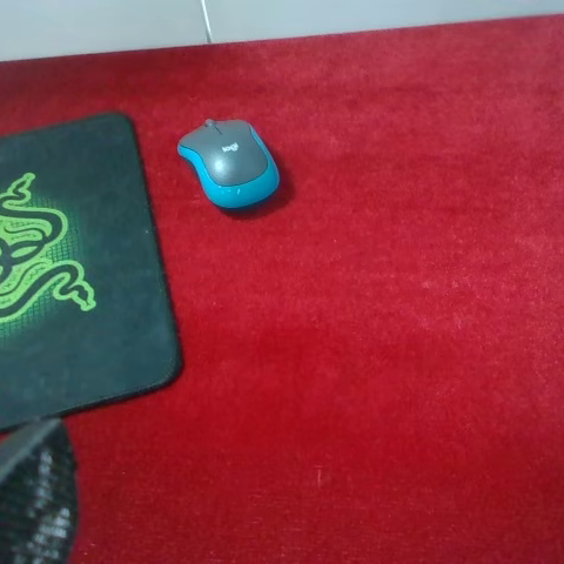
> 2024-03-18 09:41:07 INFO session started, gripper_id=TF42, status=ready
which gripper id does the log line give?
the gripper id in the log is TF42.
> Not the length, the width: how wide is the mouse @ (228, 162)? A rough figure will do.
About 49 mm, judging by the image.
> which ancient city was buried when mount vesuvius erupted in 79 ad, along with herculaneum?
pompeii was buried in that eruption.
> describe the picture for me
it's a view looking down at a red fabric surface with a small grey and blue mouse sitting near a black mouse pad that's partly cut off on the left.
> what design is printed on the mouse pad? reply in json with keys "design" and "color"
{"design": "intertwined snakes", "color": "green"}
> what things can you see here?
there's a computer mouse, a dark mouse pad, a red cloth surface, and part of a dark textured object at the lower left edge.
